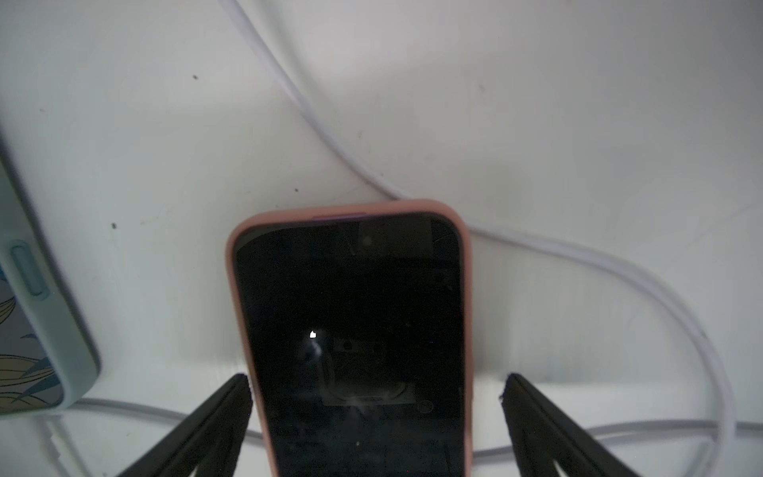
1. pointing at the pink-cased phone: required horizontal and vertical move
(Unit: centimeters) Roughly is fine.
left by 1 / up by 3
